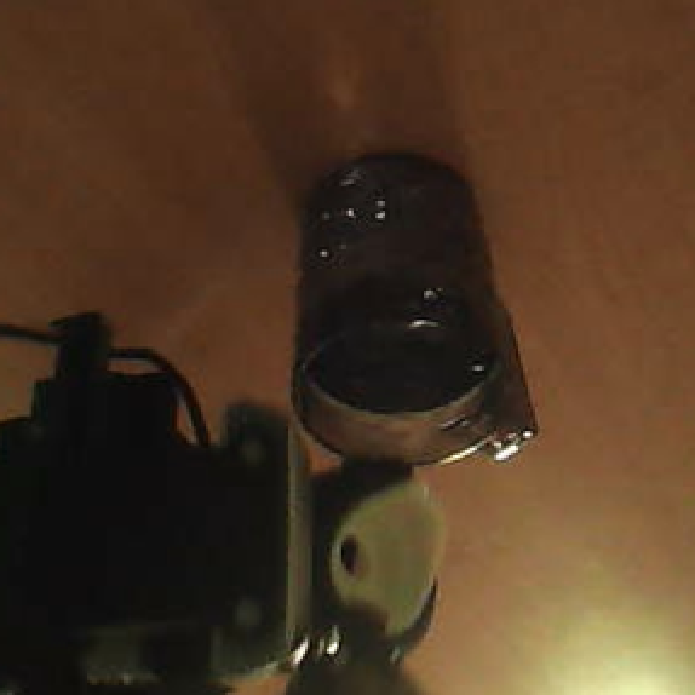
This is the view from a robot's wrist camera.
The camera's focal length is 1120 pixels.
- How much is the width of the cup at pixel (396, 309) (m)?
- 0.075 meters
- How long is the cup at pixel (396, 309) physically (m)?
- 0.120 meters
